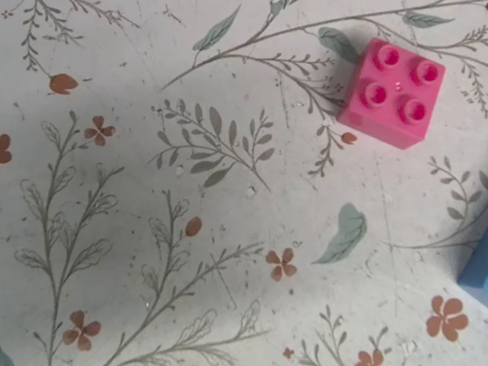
Question: For someone facing the lens head-on, which arm, right or left, would have to reach across their body to touch the lego at pixel x=389, y=107?
Options: left | right
Answer: right

Question: If the lego at pixel x=389, y=107 were pushed sideways toward the image's middle, would it go right or left?
Options: left | right
Answer: left

